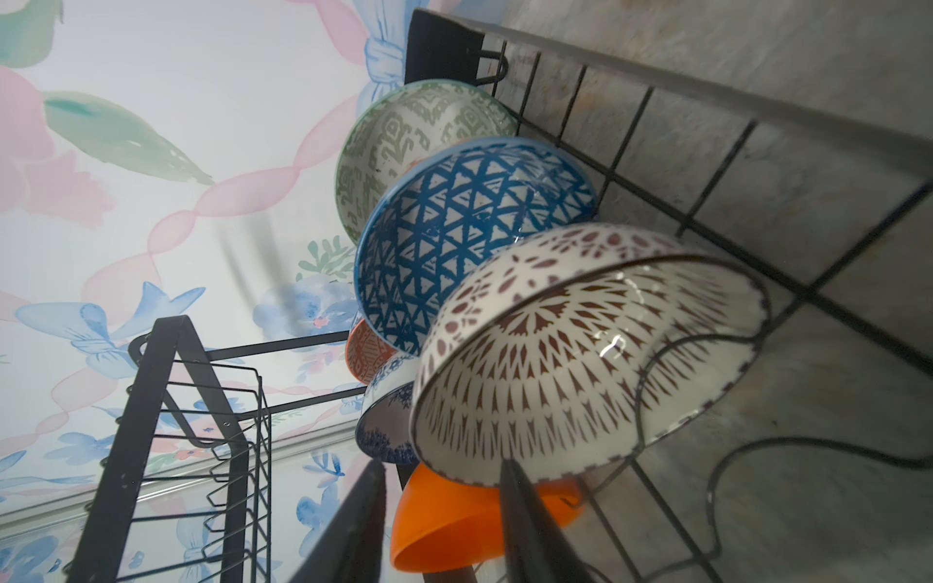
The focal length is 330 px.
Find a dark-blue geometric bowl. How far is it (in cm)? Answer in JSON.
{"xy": [500, 189], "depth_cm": 18.1}
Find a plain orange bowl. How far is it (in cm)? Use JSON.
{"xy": [448, 521], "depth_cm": 15.0}
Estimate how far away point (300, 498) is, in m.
0.66
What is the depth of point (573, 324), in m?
0.15
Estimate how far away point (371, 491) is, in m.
0.08
